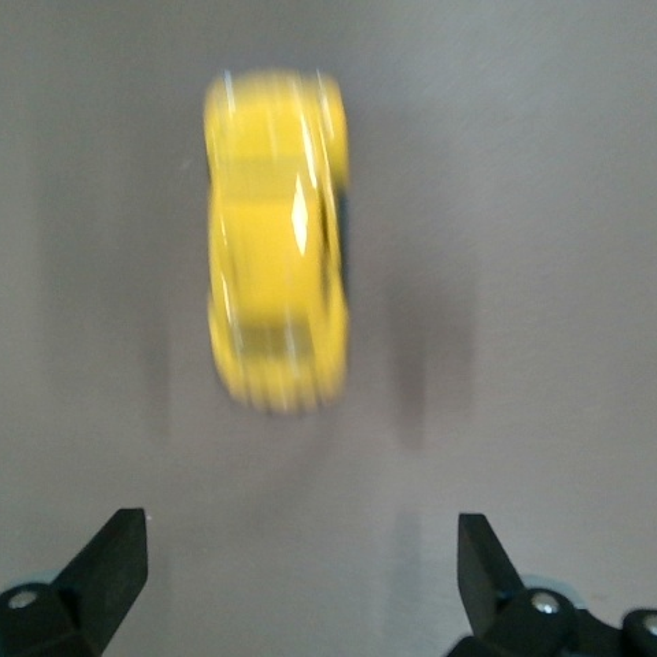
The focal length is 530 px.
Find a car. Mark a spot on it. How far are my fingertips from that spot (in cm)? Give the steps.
Where the fingertips would meet: at (306, 523), depth ~ 16.4 cm
Car: at (278, 241), depth ~ 14.7 cm
Forward = object depth - fingertip depth = 14.7 - 16.4 = -1.7 cm
Right of the fingertips ~ -0.7 cm
Down from the fingertips ~ -8.4 cm
Total distance = sqrt(forward**2 + right**2 + down**2) = sqrt((-1.7)**2 + (-0.7)**2 + (-8.4)**2) = 8.6 cm
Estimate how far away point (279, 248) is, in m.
0.15
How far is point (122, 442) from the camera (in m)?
0.20
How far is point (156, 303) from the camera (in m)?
0.19
